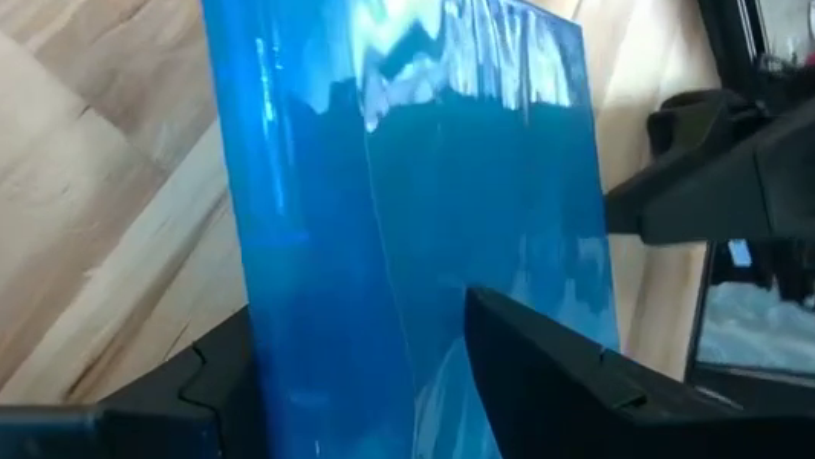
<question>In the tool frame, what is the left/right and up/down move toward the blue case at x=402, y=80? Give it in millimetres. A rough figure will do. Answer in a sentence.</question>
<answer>Move the gripper 3 millimetres right and 48 millimetres up.</answer>
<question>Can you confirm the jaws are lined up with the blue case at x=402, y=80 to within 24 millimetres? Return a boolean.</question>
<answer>false</answer>
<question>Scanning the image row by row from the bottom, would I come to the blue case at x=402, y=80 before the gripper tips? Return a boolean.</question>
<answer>False.</answer>
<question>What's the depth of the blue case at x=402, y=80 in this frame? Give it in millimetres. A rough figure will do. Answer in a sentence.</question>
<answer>It's about 113 millimetres away.</answer>
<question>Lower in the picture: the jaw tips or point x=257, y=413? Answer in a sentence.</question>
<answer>In the picture, point x=257, y=413 appears lower than the jaw tips.</answer>
